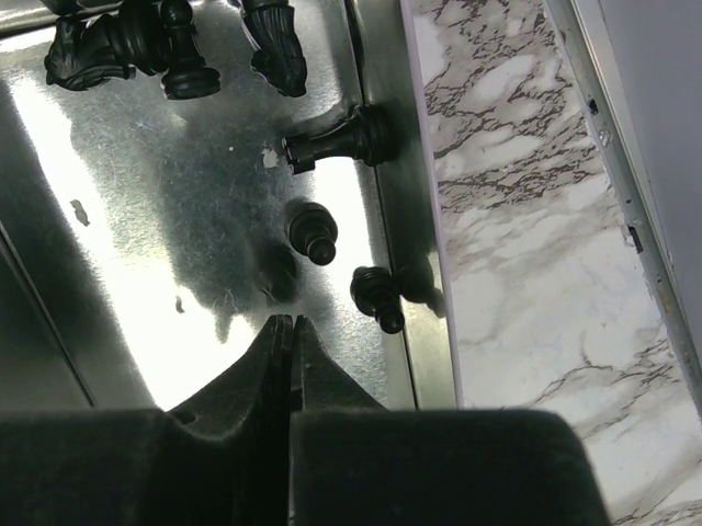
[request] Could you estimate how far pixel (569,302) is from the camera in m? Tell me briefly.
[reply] About 0.194 meters.
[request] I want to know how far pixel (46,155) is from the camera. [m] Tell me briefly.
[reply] It's roughly 0.127 meters from the lens.
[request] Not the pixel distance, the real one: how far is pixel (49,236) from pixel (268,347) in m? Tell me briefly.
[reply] I'd say 0.079 meters.
